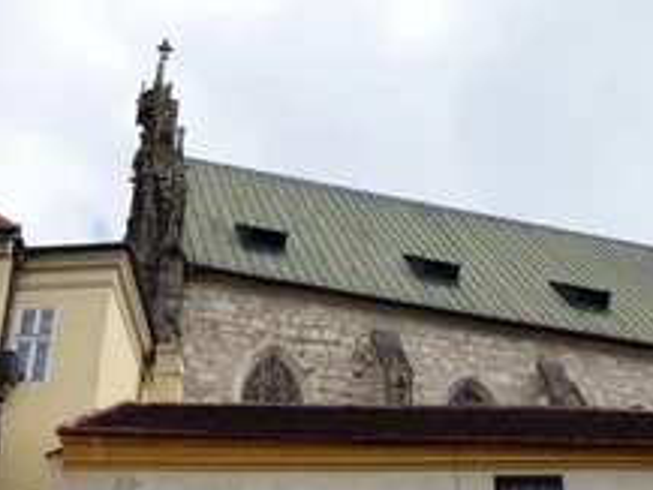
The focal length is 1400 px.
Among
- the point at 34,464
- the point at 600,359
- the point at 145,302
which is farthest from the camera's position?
the point at 600,359

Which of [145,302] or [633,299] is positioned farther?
[633,299]

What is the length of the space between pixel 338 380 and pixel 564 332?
6.02m

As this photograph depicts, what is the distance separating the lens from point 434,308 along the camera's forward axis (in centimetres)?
3105

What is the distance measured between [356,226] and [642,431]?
17.2 m

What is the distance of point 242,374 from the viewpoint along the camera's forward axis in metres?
28.4

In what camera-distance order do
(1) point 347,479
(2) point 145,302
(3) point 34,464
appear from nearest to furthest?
(1) point 347,479
(3) point 34,464
(2) point 145,302

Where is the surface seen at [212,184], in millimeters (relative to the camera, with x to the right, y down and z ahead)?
(-2776, -1465, 34266)

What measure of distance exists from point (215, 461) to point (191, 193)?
16386 millimetres

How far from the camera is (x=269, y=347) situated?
2893 cm

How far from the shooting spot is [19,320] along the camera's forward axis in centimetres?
2422

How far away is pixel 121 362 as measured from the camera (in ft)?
82.4

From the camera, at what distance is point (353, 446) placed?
1712 centimetres

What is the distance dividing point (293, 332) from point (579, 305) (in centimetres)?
855

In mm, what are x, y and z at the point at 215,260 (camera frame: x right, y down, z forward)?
(-2345, 319, 29749)

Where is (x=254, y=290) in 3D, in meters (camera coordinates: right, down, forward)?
(-1.50, 0.94, 29.39)

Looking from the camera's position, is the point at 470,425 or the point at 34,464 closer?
the point at 470,425

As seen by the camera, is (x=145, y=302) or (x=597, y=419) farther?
(x=145, y=302)

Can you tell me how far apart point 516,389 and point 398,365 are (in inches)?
137

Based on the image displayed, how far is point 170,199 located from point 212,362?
349cm

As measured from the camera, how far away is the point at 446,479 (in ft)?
55.9

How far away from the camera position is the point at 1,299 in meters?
24.0

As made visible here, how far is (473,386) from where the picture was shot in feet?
99.7
